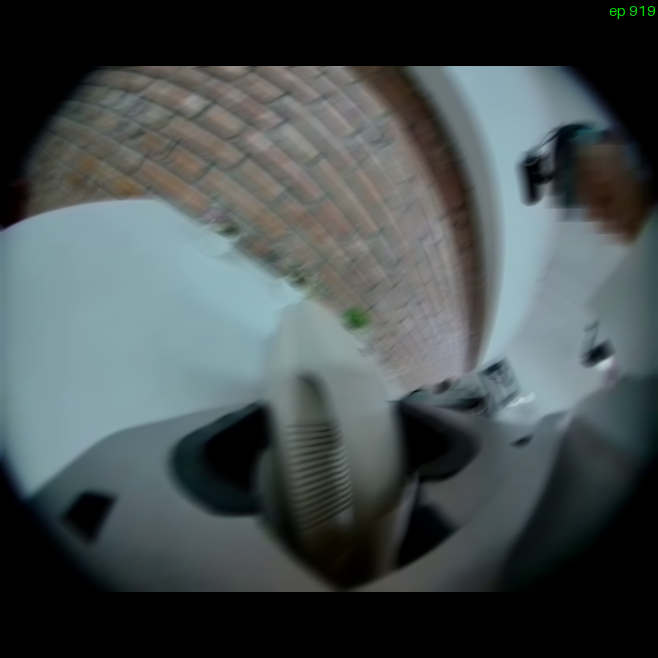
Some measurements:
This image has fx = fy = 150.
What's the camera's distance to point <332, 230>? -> 346 mm.
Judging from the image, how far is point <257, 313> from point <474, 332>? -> 1607 mm.
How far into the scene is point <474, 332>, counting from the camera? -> 1063 mm.
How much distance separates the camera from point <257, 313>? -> 207 mm.
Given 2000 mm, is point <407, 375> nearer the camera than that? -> Yes.
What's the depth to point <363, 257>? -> 414 mm.
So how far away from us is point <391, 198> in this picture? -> 326 mm.
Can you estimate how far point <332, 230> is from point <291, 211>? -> 108 mm.
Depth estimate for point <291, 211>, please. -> 293 mm.
